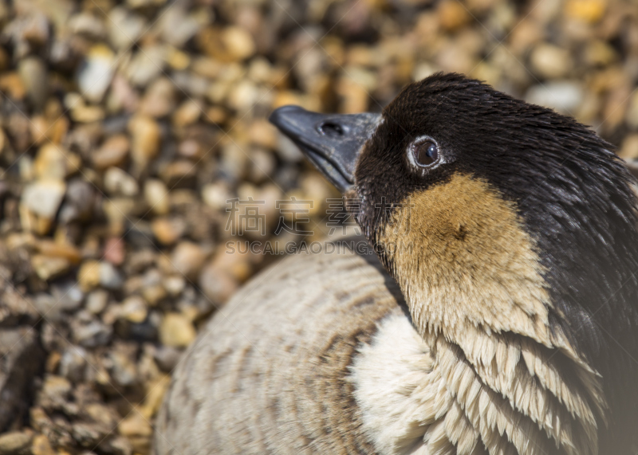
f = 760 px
**Question:** I'd like the distance from the camera to the small stone @ (557, 96).
**Answer:** 0.372 m.

**Question:** How far off is the small stone @ (557, 96) from the beige pebble @ (143, 139)?
**Answer:** 0.198 m.

**Question:** So how far away from us is the beige pebble @ (143, 139) in this picture?
**Answer:** 0.325 m.

**Question:** The spot at pixel (93, 365) is further than the spot at pixel (483, 282) by how much?
**Answer:** 0.083 m.

**Question:** Would you say the spot at pixel (516, 213) lies more than 0.28 m from where the camera is? Write 1 for yes and 0 for no.
**Answer:** 0

**Question:** What distance separates the spot at pixel (565, 337) from the spot at pixel (93, 365)?
**Answer:** 0.178 m.

**Question:** Taking depth into account, what's the distance between the spot at pixel (483, 282) and the spot at pixel (516, 213)?
**Answer:** 0.021 m.

**Question:** Check whether the distance from the camera to the spot at pixel (565, 337) is below 0.1 m. Write 1 for yes and 0 for no.
**Answer:** 0

